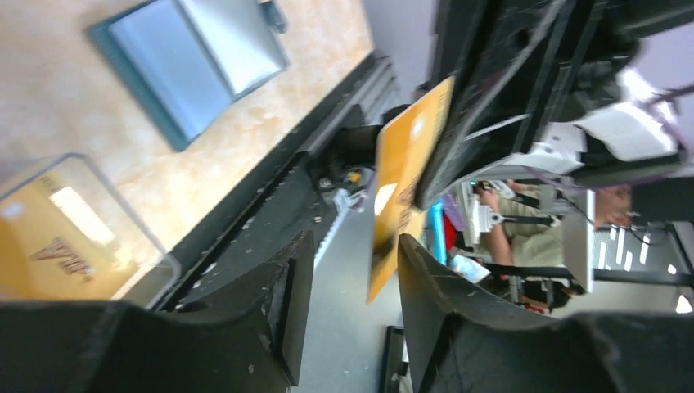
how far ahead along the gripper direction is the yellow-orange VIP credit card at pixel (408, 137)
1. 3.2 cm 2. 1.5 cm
2
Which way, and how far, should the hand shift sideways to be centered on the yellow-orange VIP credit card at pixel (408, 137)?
2.0 cm to the right
